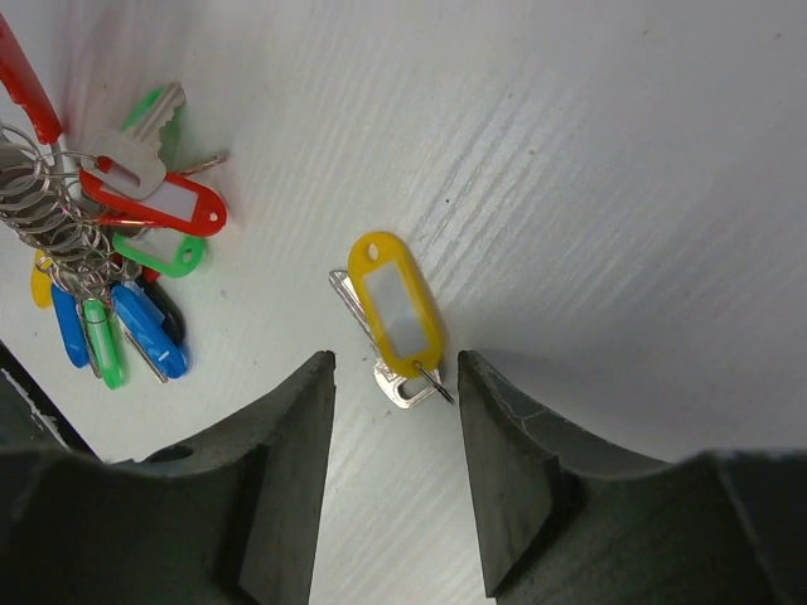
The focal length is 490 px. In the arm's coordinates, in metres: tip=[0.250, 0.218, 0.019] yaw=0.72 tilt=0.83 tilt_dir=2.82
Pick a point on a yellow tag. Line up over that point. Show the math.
Yellow tag: at (392, 303)
Where the gripper would land: (413, 350)
Gap right in the picture ≈ -0.008 m
Gap up in the picture ≈ 0.015 m
Picture right, in the arm's axes = (cos(yaw), sin(yaw)) = (cos(0.72), sin(0.72)) = (0.752, 0.659)
Picture up, in the arm's axes = (-sin(yaw), cos(yaw)) = (-0.659, 0.752)
Move = gap right · picture right + gap up · picture up = -0.008 · (0.752, 0.659) + 0.015 · (-0.659, 0.752) = (-0.016, 0.006) m
New position = tip + move = (0.250, 0.218) + (-0.016, 0.006) = (0.234, 0.224) m
Length of the move = √((-0.016)² + 0.006²) = 0.017 m
Lined up before moving (within 0.02 m)? 0.017 < 0.02, so yes
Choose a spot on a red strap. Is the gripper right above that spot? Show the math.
Red strap: at (24, 74)
Where the gripper would land: (413, 350)
Gap right in the picture ≈ -0.164 m
Gap up in the picture ≈ 0.097 m
Picture right, in the arm's axes = (cos(yaw), sin(yaw)) = (cos(0.72), sin(0.72)) = (0.752, 0.659)
Picture up, in the arm's axes = (-sin(yaw), cos(yaw)) = (-0.659, 0.752)
Move = gap right · picture right + gap up · picture up = -0.164 · (0.752, 0.659) + 0.097 · (-0.659, 0.752) = (-0.187, -0.035) m
New position = tip + move = (0.250, 0.218) + (-0.187, -0.035) = (0.063, 0.183) m
Length of the move = √((-0.187)² + (-0.035)²) = 0.190 m
Lined up (within 0.02 m)? 0.190 ≥ 0.02, so no
